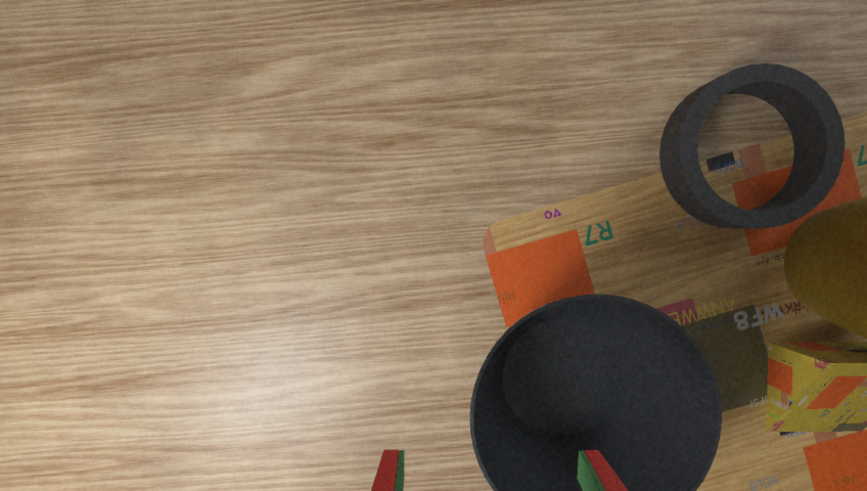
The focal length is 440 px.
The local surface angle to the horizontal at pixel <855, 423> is 37°.
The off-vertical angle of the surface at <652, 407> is 24°.
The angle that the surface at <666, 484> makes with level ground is 72°.
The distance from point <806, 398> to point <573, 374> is 137 mm.
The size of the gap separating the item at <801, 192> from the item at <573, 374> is 80 mm.
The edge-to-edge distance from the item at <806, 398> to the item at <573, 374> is 78 mm.
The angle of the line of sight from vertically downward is 2°.
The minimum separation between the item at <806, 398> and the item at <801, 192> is 77 mm.
